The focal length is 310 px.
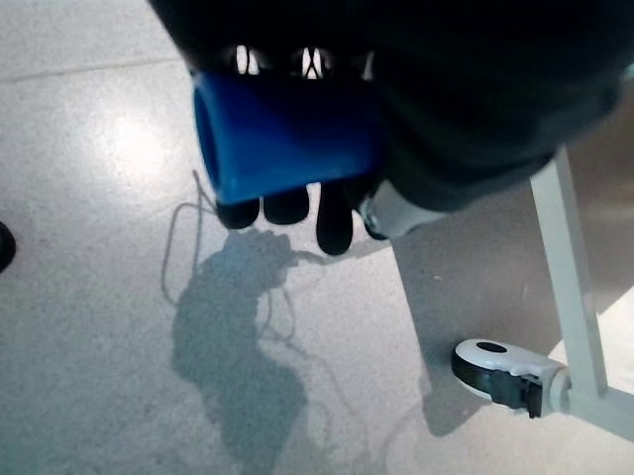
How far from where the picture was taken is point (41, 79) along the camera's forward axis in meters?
0.312

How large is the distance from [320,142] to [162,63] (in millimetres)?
380

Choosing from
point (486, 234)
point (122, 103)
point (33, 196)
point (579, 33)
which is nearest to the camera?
point (579, 33)

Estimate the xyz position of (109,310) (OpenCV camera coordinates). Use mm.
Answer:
(-235, 63, 342)

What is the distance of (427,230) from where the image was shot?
0.517 m

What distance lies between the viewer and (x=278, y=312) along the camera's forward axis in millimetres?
421

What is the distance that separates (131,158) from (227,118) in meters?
0.340

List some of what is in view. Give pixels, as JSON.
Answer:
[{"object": "white bed leg", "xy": [574, 277]}, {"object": "blue handle", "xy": [282, 134]}, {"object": "speckled floor", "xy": [118, 298]}, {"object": "black-and-white caster wheel", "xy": [505, 374]}]

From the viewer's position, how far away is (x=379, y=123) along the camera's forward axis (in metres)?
0.086

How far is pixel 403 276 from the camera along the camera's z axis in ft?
1.641

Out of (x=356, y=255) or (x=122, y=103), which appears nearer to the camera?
(x=122, y=103)

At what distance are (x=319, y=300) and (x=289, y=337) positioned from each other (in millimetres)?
66

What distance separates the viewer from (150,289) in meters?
0.358

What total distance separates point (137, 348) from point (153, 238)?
0.414ft

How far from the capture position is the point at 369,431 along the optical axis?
477 mm

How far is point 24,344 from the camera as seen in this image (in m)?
0.312

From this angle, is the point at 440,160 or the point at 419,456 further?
the point at 419,456

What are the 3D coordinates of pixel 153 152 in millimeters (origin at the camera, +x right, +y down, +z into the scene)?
(-195, -114, 357)
